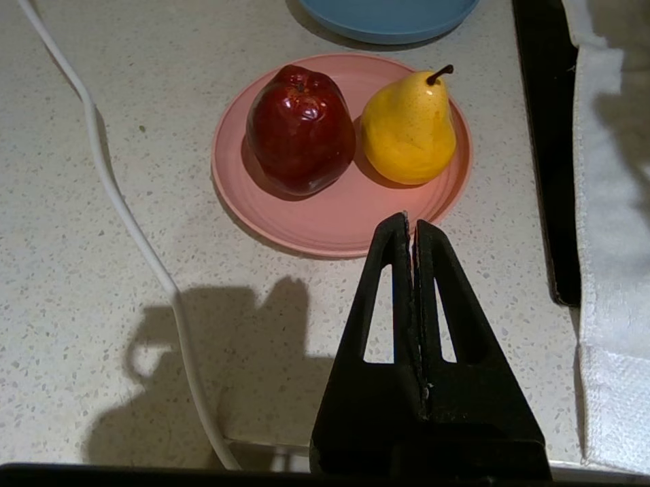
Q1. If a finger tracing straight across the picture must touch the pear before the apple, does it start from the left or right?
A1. right

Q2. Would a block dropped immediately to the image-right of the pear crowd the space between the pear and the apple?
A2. no

